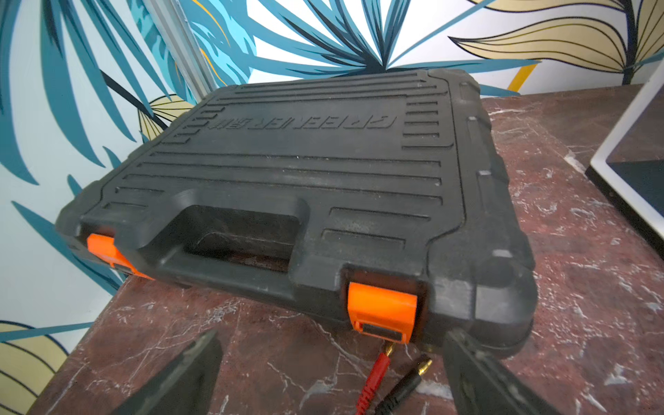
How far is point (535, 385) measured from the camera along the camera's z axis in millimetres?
139

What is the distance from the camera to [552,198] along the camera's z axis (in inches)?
8.82

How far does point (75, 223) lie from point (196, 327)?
0.129 metres

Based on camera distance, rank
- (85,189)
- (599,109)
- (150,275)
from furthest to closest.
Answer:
(599,109)
(85,189)
(150,275)

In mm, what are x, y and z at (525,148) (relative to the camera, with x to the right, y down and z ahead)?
(231, -65, 276)

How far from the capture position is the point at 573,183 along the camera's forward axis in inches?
9.14

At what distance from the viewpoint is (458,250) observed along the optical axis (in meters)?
0.118

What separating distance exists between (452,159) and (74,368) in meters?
0.337

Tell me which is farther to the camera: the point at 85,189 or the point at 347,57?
the point at 347,57

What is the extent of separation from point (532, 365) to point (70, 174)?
437mm

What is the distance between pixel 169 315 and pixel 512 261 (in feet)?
0.848

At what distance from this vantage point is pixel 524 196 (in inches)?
9.09

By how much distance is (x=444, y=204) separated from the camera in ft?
0.459

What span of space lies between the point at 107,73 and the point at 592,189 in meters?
0.549

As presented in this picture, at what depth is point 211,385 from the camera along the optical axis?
0.085 meters

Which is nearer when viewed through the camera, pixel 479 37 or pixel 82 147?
pixel 82 147

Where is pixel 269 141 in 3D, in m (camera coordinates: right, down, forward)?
(-0.060, -0.060, 0.226)

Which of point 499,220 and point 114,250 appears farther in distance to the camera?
point 114,250

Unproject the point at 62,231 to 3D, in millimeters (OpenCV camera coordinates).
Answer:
(-228, 20, 196)

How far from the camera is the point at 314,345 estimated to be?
0.563ft

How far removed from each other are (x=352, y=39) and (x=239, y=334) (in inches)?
15.25

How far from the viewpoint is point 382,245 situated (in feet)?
0.418

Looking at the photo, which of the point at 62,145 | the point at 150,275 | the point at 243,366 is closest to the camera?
the point at 243,366
